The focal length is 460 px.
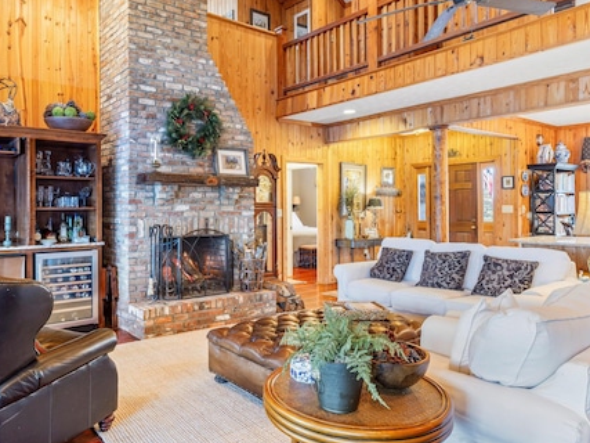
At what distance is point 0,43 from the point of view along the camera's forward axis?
4564 millimetres

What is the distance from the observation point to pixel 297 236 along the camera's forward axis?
33.0 feet

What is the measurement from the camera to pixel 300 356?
65.2 inches

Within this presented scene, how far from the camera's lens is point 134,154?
477 centimetres

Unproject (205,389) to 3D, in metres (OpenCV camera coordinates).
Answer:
(-0.64, 1.19, 3.24)

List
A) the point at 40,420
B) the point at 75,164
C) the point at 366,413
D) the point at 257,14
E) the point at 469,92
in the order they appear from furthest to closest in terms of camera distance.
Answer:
1. the point at 257,14
2. the point at 469,92
3. the point at 75,164
4. the point at 40,420
5. the point at 366,413

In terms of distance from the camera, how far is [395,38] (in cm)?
567

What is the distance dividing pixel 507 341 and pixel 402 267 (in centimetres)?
345

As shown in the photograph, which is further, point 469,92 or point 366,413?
point 469,92

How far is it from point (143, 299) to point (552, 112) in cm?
678

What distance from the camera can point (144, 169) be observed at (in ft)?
15.8

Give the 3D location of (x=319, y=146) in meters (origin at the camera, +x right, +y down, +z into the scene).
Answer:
(0.39, -1.27, 7.89)

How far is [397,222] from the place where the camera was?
9.70 m

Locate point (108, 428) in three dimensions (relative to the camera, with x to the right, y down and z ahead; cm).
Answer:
(-109, 120, 260)

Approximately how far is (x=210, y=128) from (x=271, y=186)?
211cm

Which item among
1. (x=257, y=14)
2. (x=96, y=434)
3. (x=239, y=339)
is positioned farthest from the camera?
(x=257, y=14)

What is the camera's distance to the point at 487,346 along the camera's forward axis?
5.88 ft

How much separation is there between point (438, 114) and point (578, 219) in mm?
3375

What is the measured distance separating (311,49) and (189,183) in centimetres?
301

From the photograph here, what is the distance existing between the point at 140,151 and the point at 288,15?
15.8 feet

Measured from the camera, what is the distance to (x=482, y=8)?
503 centimetres

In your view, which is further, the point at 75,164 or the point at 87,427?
the point at 75,164
